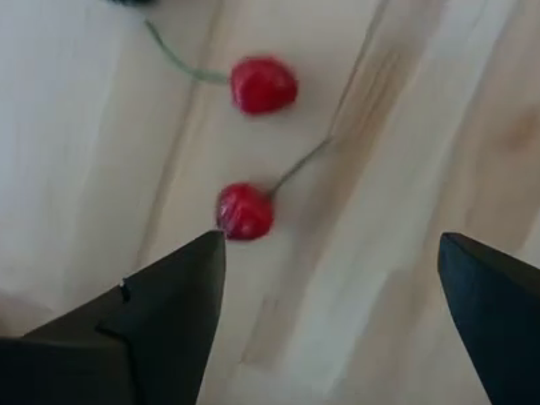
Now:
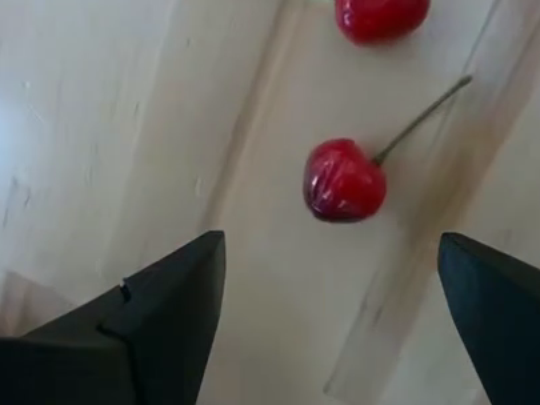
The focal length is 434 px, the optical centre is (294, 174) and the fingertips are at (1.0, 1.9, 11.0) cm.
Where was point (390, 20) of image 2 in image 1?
[270, 103]
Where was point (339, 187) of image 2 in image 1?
[239, 217]
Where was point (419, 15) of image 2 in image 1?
[291, 99]
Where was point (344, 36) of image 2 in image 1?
[238, 110]
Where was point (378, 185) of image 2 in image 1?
[268, 214]
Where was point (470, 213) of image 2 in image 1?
[338, 229]
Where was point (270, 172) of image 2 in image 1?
[191, 203]
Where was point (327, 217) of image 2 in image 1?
[231, 238]
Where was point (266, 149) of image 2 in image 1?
[187, 186]
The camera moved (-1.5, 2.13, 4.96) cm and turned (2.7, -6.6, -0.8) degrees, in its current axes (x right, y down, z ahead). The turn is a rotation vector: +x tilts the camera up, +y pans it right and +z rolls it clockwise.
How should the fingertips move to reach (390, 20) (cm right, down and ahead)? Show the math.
Match in image 1: (270, 103)
Lens distortion: small
Without the rotation = (270, 103) rotated by (-2.7, 6.6, 0.8) degrees = (321, 124)
Parallax in y = 124 − 20 = 104 px
Pixels from centre = 124 − 174 = -50 px
Depth = (focal length × move down − pixels from centre × move ahead) / parallax = (434 × 2.13 − (-50) × 4.96) / 104 = (924.42 − (-248)) / 104 = 1172.42 / 104 = 11.3 cm
Right of the camera = (x − centre x) × depth / focal length = (390 − 294) × 11.3 / 434 = 2.5 cm
Down from the camera = (y − centre y) × depth / focal length = (20 − 174) × 11.3 / 434 = -4.0 cm
From the fingertips = (right, down, depth) − fingertips = (2.5, -4.0, 11.3) − (1.0, 1.9, 11.0) = (1.5, -5.9, 0.3) cm
Between the fingers? no
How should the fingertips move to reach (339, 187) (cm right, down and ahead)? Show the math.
Match in image 1: (239, 217)
Lens distortion: small
Without the rotation = (239, 217) rotated by (-2.7, 6.6, 0.8) degrees = (288, 237)
Parallax in x = 288 − 339 = -51 px
Pixels from centre = 288 − 294 = -6 px
Depth = (focal length × move right − pixels from centre × move ahead) / parallax = (434 × (-1.5) − (-6) × 4.96) / (-51) = (-651 − (-29.76)) / (-51) = -621.24 / (-51) = 12.2 cm
Right of the camera = (x − centre x) × depth / focal length = (339 − 294) × 12.2 / 434 = 1.3 cm
Down from the camera = (y − centre y) × depth / focal length = (187 − 174) × 12.2 / 434 = 0.4 cm
From the fingertips = (right, down, depth) − fingertips = (1.3, 0.4, 12.2) − (1.0, 1.9, 11.0) = (0.3, -1.5, 1.2) cm
Between the fingers? no
